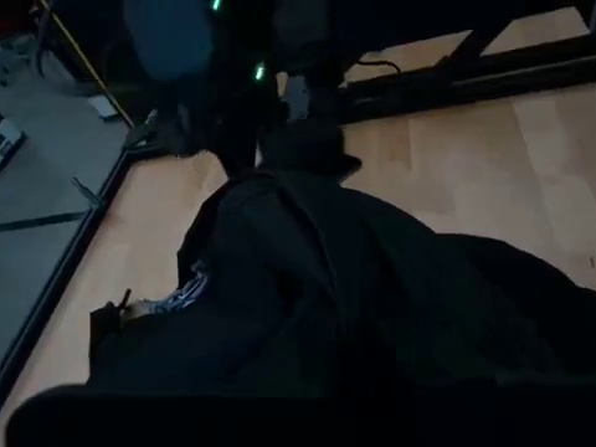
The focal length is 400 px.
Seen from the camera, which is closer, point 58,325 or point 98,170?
point 58,325

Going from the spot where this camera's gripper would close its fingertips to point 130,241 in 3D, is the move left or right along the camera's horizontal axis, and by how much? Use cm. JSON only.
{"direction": "left", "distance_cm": 25.3}

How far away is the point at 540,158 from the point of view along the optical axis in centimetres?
44.6

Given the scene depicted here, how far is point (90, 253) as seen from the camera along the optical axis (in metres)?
0.594

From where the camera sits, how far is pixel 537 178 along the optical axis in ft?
1.415

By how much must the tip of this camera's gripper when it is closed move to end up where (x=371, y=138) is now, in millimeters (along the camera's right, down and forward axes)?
(91, -137, 445)

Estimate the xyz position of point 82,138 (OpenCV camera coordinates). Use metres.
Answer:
(-1.597, -0.629, 2.974)

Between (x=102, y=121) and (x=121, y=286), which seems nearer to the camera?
(x=121, y=286)

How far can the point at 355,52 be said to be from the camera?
0.548m

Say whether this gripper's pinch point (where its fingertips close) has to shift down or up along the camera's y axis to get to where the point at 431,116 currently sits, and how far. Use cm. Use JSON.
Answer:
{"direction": "up", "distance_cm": 16.6}

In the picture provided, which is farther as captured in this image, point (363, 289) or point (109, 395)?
point (363, 289)

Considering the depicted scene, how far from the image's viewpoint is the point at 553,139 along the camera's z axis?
456 mm

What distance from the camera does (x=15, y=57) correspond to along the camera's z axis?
4348 millimetres

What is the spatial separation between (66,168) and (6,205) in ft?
1.486

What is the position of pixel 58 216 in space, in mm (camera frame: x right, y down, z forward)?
(-1431, -40, 2397)

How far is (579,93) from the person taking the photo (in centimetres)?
48.7

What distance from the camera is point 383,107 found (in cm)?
57.1

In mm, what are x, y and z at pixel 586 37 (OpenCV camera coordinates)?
(377, -243, 521)

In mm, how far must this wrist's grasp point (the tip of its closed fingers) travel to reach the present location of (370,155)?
446

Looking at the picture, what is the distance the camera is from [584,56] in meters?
0.505

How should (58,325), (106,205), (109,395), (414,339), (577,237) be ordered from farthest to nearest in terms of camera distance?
(106,205)
(58,325)
(577,237)
(414,339)
(109,395)

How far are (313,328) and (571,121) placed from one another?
0.522 meters

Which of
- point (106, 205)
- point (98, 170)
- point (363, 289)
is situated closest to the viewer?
point (363, 289)

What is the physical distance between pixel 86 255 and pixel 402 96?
1.684 feet

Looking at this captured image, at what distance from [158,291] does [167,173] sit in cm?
23.3

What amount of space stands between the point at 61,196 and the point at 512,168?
8.913 ft

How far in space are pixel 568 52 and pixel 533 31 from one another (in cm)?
10.0
